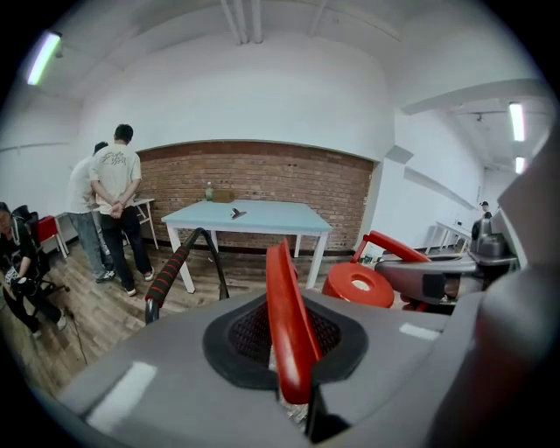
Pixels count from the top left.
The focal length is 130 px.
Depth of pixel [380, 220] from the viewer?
1.49 meters
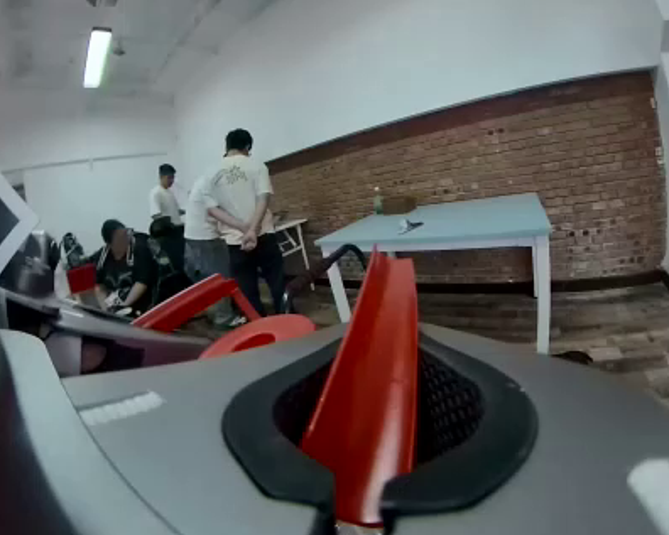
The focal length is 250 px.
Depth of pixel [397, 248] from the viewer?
1.16 meters
